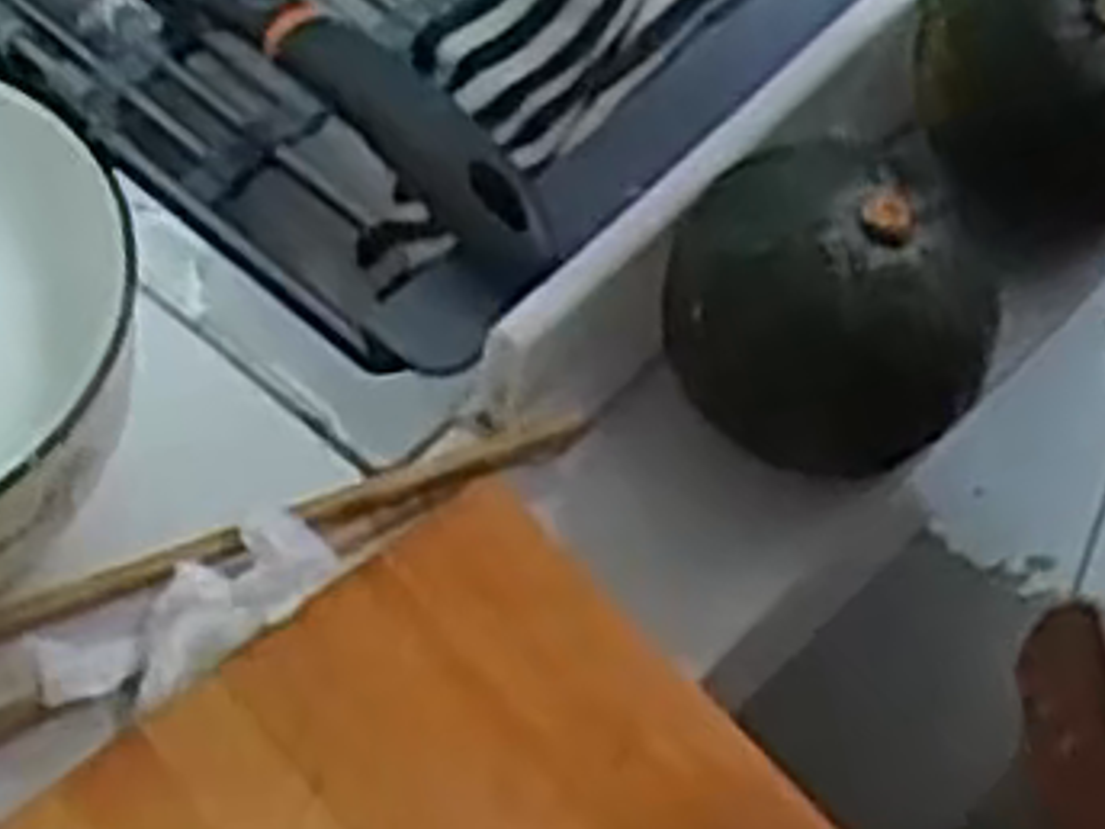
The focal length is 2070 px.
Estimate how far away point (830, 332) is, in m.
0.49
